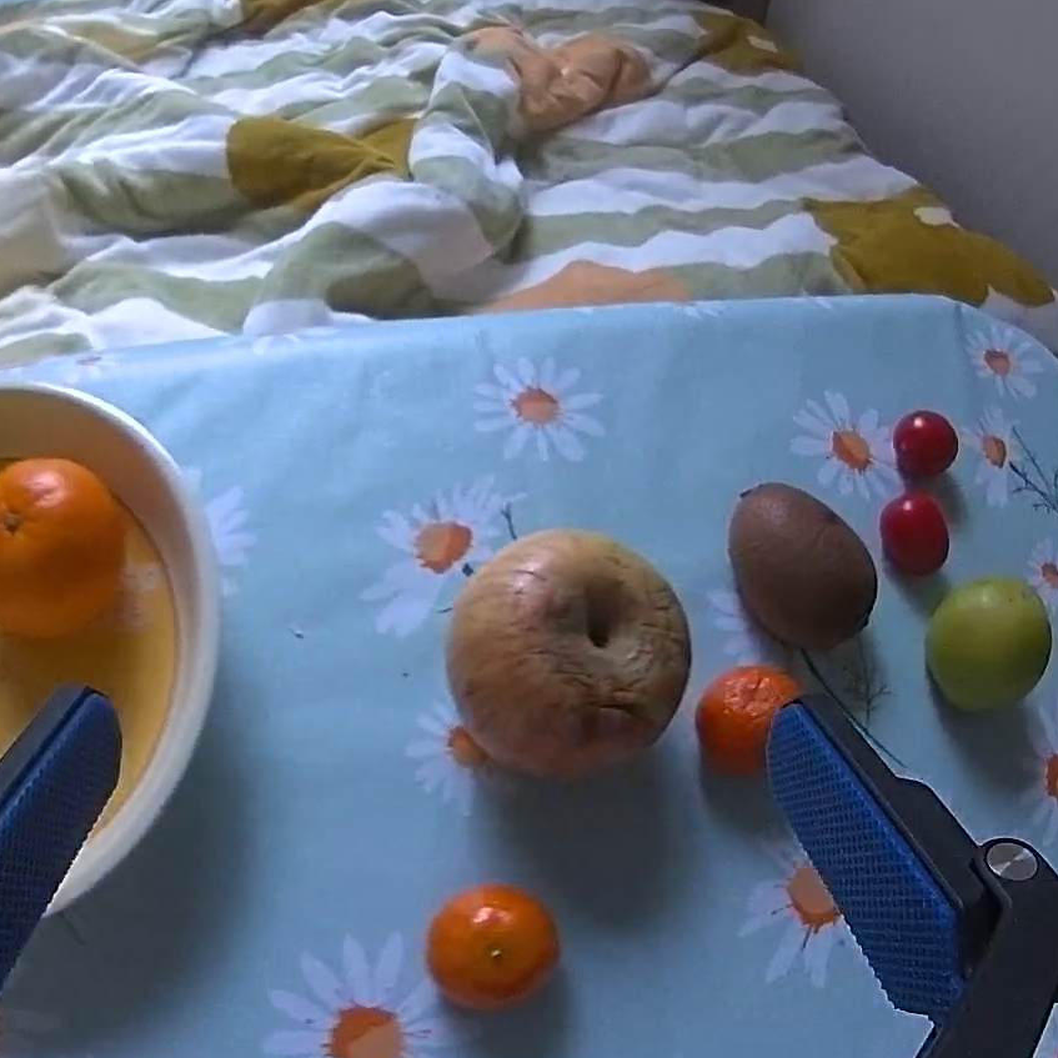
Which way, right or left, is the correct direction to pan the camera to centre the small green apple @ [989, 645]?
right

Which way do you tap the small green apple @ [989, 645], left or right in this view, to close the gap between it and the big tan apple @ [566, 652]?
left

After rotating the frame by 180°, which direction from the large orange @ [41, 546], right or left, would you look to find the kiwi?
left

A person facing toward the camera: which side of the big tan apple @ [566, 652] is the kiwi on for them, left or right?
left

